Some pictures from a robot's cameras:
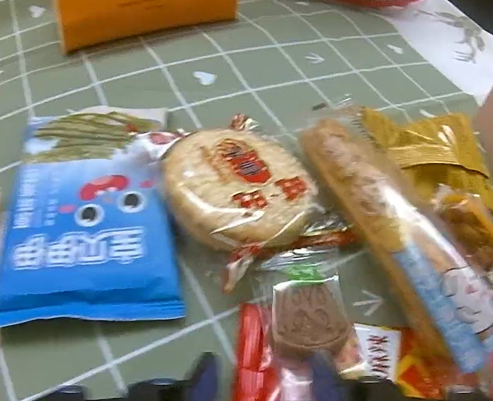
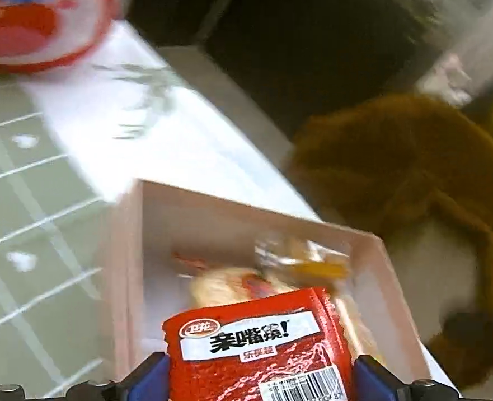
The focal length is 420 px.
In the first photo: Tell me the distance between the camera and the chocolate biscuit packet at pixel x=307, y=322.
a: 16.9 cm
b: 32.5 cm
a

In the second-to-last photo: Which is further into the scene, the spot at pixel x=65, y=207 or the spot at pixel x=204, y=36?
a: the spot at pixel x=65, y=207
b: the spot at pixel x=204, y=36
b

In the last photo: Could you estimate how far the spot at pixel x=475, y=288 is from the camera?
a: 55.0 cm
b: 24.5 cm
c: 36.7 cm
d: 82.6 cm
a

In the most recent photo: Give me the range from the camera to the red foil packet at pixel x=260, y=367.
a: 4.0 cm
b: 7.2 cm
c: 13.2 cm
c

